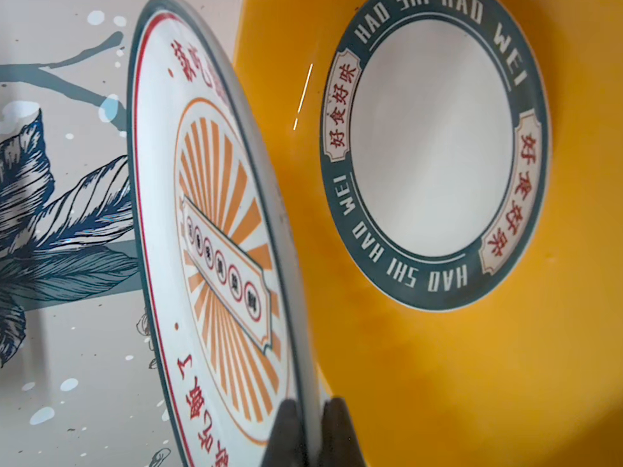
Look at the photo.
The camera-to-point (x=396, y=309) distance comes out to 298 millimetres.
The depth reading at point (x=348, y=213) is 316 millimetres.
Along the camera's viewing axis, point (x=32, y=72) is 381 millimetres out.
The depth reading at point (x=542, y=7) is 188 millimetres.
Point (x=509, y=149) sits 203 millimetres from the camera.
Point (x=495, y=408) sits 250 millimetres from the camera.
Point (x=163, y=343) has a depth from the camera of 224 millimetres.
